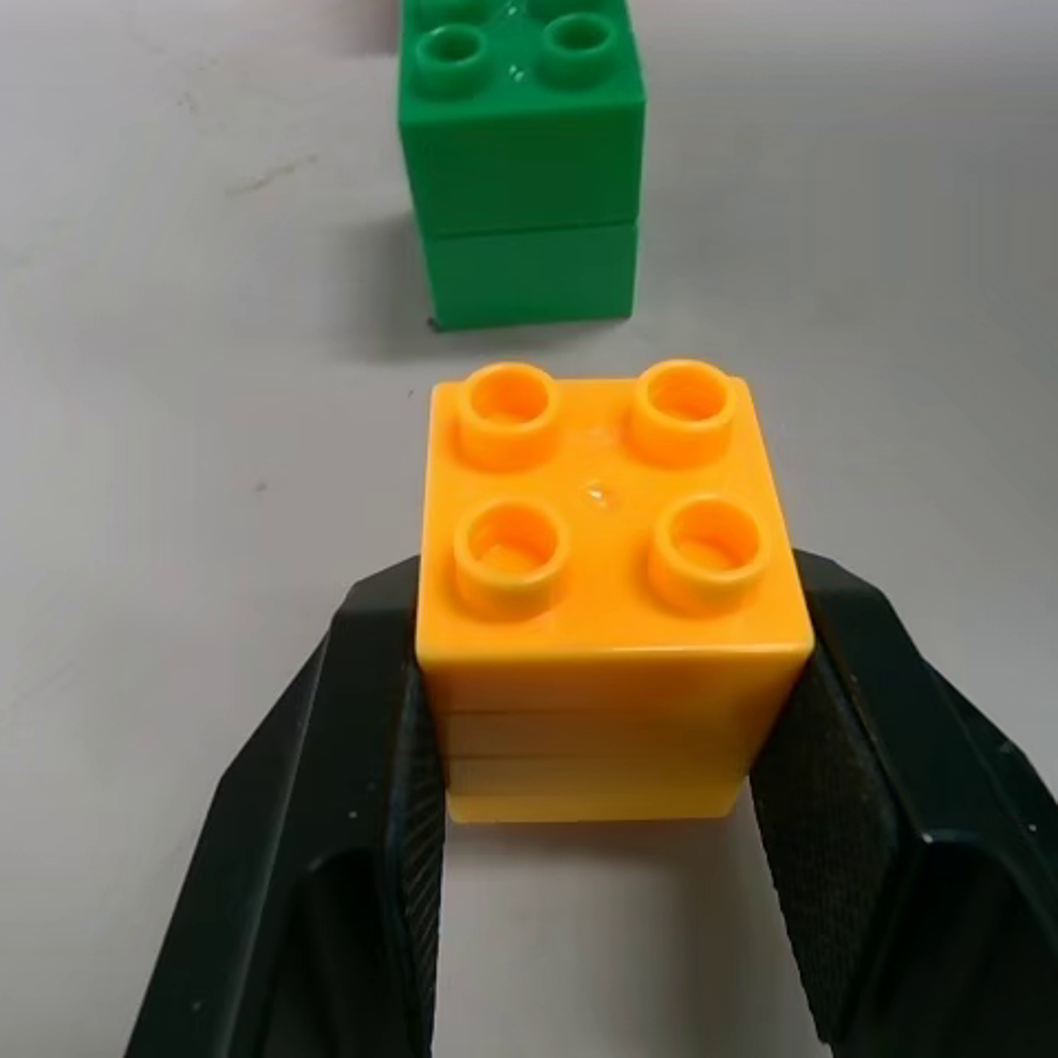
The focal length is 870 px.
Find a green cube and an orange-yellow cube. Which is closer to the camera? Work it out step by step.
Green cube: pixel (523, 155), depth ≈ 11.8 cm
Orange-yellow cube: pixel (607, 583), depth ≈ 7.4 cm
Depths: 7.4 < 11.8
Closer to the camera: orange-yellow cube
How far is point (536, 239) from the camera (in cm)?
13.1
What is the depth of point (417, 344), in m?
0.15
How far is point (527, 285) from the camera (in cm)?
13.8
